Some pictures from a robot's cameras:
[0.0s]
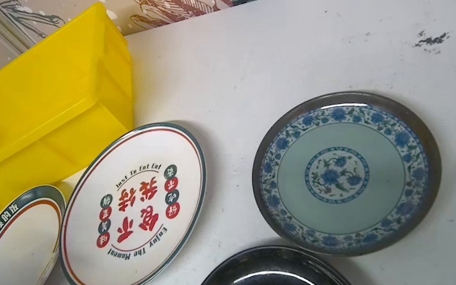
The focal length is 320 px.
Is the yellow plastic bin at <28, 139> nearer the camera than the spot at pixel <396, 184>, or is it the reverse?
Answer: spot at pixel <396, 184>
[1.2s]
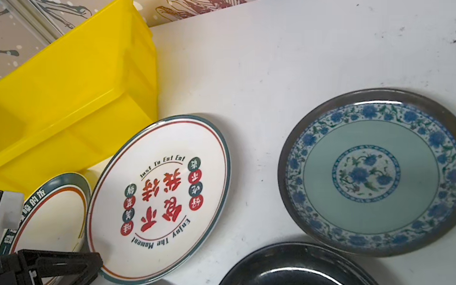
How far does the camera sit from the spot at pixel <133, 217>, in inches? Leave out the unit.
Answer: 15.2
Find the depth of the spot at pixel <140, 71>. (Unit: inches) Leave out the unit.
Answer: 17.8
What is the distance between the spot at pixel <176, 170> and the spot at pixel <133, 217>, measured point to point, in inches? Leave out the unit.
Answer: 2.9
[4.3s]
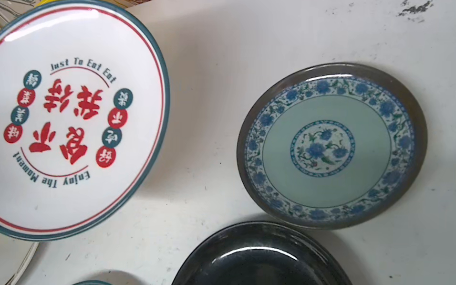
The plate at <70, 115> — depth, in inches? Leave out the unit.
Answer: 10.5
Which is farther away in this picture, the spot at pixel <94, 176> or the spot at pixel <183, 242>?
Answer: spot at pixel <183, 242>
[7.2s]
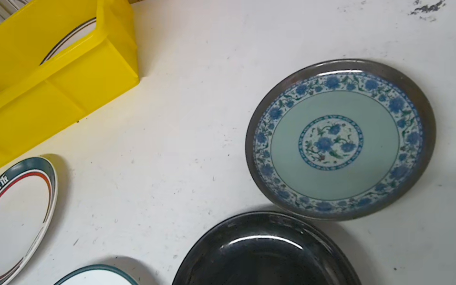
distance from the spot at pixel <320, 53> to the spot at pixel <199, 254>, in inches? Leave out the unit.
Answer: 9.2
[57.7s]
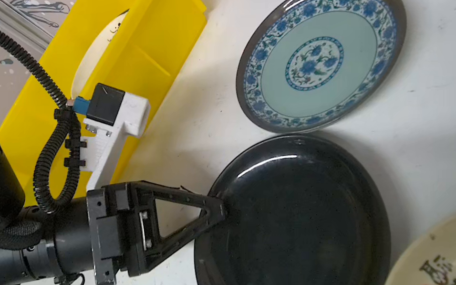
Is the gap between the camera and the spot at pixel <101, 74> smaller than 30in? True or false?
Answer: true
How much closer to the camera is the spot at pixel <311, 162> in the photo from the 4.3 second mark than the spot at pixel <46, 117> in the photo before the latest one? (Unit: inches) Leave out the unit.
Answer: 6.8
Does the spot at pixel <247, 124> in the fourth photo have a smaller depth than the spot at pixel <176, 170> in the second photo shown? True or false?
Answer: true
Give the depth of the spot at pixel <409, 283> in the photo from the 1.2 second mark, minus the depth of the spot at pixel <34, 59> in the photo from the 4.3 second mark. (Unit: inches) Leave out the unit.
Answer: -1.7
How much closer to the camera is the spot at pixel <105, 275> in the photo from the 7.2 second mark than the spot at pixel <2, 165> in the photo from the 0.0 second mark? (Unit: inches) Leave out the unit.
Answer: 5.0
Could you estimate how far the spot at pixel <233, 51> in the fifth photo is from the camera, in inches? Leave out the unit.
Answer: 15.1
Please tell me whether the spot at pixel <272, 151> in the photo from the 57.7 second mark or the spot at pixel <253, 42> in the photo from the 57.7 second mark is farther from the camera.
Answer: spot at pixel <253, 42> in the photo from the 57.7 second mark
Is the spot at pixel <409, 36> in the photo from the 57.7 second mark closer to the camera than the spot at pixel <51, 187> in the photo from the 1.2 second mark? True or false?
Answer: true
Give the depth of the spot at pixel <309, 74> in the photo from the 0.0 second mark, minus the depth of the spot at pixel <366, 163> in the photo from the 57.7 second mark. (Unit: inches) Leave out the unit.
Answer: 5.5
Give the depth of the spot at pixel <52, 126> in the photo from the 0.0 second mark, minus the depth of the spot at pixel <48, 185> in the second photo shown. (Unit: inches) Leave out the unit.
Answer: -3.6
